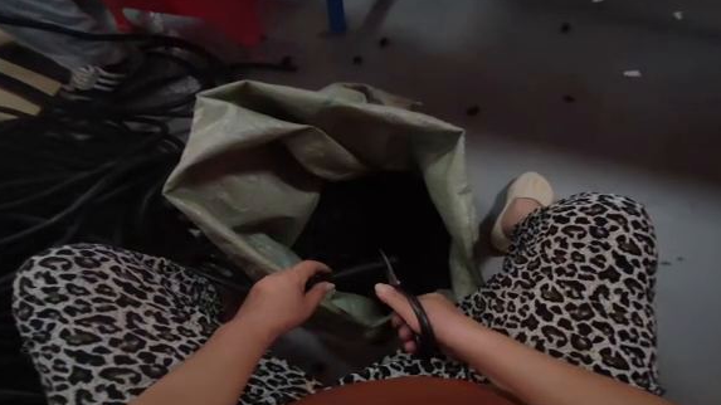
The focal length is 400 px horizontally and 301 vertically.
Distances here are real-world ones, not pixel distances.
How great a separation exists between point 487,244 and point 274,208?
0.435 meters

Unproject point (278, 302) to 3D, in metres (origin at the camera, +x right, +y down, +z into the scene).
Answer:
(-0.081, 0.133, 0.381)

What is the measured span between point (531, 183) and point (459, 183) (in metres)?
0.366

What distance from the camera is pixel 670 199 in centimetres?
85.5

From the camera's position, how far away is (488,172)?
868 mm

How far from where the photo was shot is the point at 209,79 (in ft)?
3.334

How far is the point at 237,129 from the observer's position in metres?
0.477

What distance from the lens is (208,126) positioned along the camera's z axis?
0.511 metres

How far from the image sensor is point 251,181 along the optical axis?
1.919 feet

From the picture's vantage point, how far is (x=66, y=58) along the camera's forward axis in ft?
2.989

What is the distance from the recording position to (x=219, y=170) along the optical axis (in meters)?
0.520

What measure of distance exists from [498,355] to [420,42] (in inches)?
40.72

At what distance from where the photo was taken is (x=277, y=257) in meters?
0.633

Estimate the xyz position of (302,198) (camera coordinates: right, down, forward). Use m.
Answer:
(-0.092, -0.003, 0.643)

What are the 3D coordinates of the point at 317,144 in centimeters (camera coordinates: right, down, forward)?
(-5.6, -9.7, 54.6)

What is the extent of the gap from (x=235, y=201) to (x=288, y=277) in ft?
0.697

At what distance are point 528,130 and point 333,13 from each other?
59.0 centimetres
